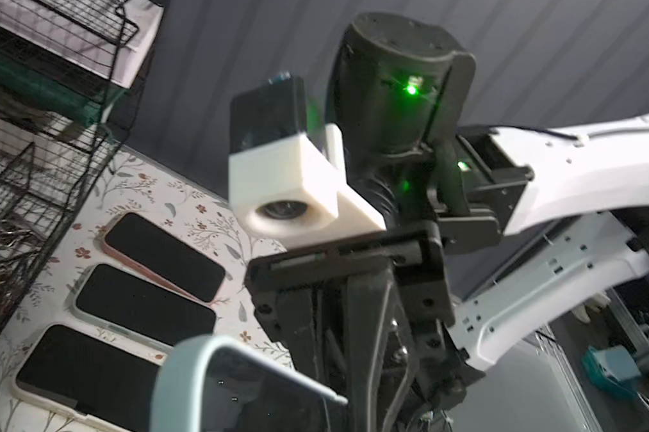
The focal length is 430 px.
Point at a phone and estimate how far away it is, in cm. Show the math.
Pixel: (139, 241)
Opposite edges: (110, 226), (218, 289)
Size in the image = sqrt((218 - 110)^2 + (289 - 226)^2) = 125 px
Physical size: about 14.7 cm
Depth = focal length * physical size / size in the image = 430 * 14.7 / 125 = 50.6 cm
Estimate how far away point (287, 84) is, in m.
0.138
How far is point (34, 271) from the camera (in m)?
0.432
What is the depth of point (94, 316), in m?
0.435
